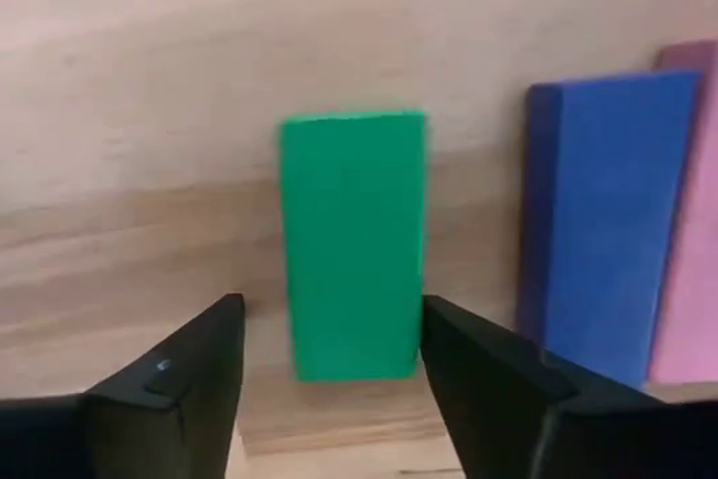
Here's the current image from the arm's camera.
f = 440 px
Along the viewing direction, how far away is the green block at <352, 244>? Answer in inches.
4 inches
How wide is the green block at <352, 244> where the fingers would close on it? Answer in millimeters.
29 millimeters
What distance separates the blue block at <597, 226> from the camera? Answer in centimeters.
9 centimeters
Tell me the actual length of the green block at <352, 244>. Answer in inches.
2 inches
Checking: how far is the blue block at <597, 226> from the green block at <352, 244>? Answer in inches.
2 inches
